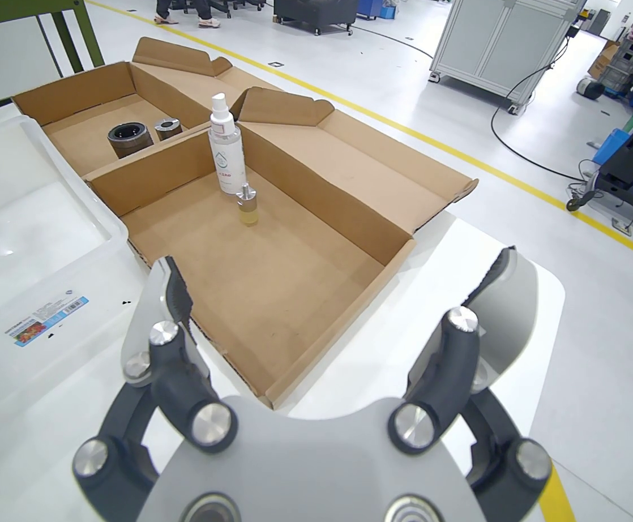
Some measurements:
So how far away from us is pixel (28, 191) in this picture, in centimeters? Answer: Depth: 36.7 cm.
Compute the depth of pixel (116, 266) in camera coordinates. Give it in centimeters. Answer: The depth is 24.2 cm.
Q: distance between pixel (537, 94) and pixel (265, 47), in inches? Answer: Roughly 114.5 in.
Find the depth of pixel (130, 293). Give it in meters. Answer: 0.282 m.
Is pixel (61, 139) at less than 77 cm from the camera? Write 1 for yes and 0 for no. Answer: 1
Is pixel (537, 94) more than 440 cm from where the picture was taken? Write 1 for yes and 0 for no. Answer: 0
